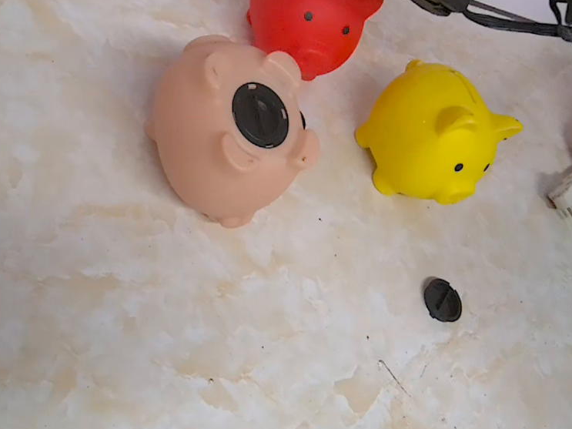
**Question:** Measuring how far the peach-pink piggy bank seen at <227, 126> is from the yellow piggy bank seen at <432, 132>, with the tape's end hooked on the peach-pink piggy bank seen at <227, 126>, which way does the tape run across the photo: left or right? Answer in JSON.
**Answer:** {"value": "right"}

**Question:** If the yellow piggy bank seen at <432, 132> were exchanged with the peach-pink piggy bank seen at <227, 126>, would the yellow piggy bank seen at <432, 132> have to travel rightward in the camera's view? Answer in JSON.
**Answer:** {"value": "no"}

